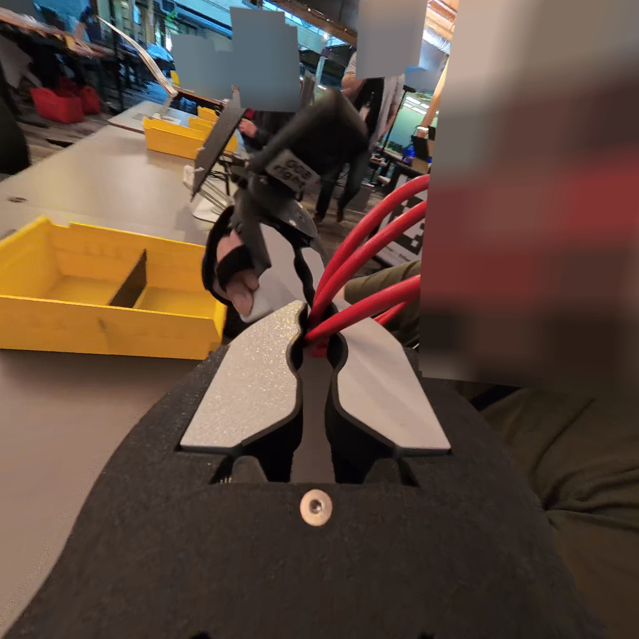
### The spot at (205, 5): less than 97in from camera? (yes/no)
no

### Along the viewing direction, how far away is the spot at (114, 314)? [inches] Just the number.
13.4

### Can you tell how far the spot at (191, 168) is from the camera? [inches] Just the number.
37.1

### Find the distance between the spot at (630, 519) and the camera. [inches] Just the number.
8.1

